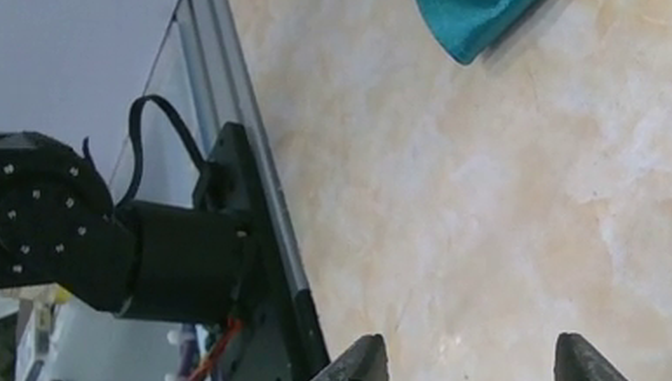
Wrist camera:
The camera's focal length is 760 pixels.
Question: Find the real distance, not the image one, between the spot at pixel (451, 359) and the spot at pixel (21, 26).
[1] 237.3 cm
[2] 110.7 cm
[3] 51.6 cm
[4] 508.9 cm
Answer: 3

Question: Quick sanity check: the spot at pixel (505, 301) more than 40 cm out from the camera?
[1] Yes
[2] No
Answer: 2

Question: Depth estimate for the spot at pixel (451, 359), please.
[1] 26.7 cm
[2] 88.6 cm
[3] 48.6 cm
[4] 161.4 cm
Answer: 1

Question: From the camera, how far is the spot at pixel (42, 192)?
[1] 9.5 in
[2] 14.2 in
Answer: 2

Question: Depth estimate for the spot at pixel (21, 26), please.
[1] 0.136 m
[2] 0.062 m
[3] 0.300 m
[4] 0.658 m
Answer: 4

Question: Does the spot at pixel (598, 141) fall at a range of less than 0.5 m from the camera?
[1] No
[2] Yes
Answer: 2

